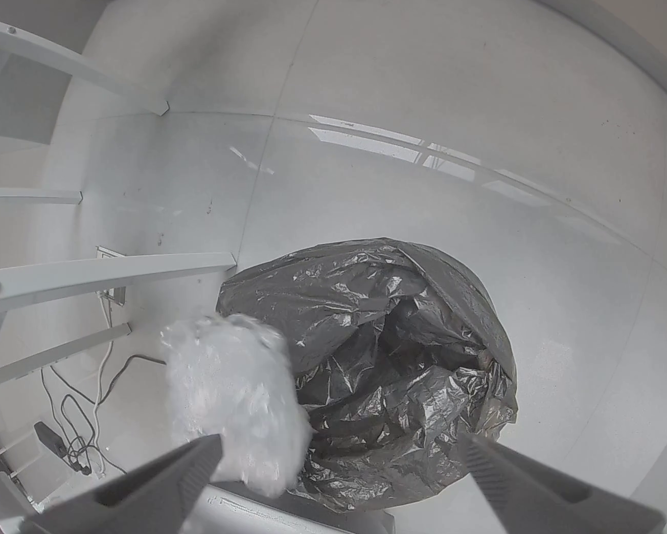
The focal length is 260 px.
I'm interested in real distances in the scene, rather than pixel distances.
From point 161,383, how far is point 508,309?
739 mm

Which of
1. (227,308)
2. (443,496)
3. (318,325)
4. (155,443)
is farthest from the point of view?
(155,443)

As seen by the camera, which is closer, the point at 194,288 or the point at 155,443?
the point at 194,288

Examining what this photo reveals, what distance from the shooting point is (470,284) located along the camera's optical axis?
0.582 ft

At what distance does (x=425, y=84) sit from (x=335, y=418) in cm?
51.0

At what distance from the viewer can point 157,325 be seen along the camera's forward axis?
0.50 m

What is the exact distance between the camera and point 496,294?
15.80 inches

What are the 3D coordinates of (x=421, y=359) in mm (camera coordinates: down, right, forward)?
(72, 71, 196)

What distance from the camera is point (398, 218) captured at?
421mm

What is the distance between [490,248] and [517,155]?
171 mm

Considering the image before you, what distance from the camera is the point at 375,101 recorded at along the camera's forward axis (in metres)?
0.41

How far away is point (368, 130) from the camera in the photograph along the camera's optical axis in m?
0.42

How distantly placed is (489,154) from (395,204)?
18.5 centimetres

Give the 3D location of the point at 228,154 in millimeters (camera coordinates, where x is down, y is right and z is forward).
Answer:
(-210, -191, 458)

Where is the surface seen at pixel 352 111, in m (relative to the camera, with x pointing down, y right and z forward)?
(-0.264, 0.031, 0.422)

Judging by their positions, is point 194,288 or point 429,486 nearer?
point 429,486

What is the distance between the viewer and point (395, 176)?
41.8cm

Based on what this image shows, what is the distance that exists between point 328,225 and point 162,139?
40.8 cm

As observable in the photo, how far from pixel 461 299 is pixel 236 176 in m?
0.43

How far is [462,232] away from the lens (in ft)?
1.33

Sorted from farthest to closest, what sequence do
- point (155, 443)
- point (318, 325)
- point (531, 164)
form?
point (155, 443), point (531, 164), point (318, 325)

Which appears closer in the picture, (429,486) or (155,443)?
(429,486)

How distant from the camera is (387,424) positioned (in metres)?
0.18
